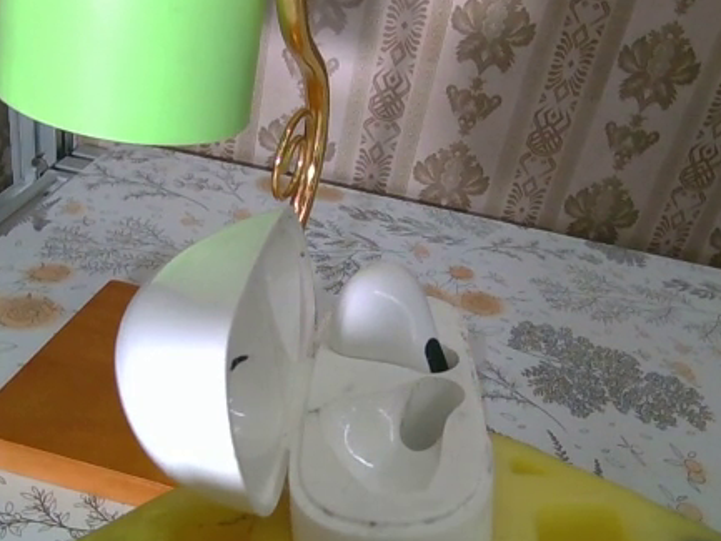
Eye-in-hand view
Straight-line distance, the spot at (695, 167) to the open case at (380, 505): 59.0 cm.
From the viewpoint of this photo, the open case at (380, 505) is 5.8 cm away.
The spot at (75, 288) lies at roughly 38.6 cm from the camera.
